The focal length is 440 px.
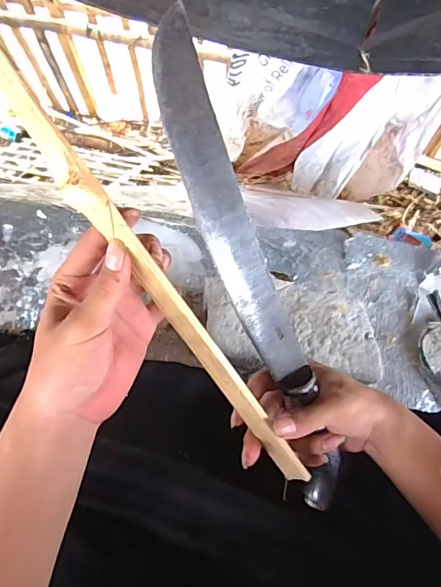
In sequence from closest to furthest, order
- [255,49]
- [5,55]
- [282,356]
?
[282,356]
[255,49]
[5,55]

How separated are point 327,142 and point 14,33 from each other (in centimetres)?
99.9

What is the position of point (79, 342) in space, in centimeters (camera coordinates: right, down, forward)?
(-8.5, 2.9, 27.8)

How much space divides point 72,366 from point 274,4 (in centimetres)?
79.7

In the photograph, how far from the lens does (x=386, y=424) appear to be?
374mm

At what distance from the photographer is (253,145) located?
133.7 centimetres

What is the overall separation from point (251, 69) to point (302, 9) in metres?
0.292

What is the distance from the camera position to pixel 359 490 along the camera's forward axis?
41.2cm

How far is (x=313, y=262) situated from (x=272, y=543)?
0.435 meters

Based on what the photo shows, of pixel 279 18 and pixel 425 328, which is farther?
pixel 279 18

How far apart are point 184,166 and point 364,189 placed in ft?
3.685

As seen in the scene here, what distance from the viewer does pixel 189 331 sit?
0.311 meters

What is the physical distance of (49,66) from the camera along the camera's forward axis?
141.5cm

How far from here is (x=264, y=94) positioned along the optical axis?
108.6 cm

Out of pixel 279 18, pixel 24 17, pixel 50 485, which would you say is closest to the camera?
pixel 50 485

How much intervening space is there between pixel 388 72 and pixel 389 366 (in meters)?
0.662

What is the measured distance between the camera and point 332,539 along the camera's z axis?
15.60 inches

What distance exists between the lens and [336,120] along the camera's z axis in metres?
1.024

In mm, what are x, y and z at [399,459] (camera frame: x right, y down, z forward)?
(150, 138, 373)

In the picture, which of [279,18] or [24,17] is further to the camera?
[24,17]

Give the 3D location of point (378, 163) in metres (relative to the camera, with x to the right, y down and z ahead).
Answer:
(0.450, -0.370, 1.212)

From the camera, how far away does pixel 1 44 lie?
1394mm

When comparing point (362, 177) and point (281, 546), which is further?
point (362, 177)
